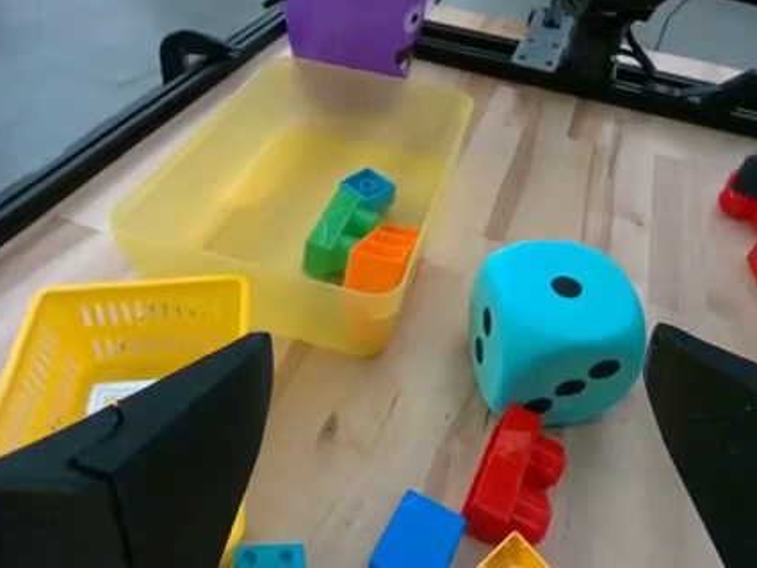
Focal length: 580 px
- The green brick seen at (344,223) and the blue brick seen at (421,538): which one is farther from the gripper's fingertips?
- the green brick
- Hey, are your fingertips off to the right of the teal die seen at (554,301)? Answer yes or no.
- no
- In the image, going from the teal die to the blue brick seen at (421,538), is the direction up or down?
- down
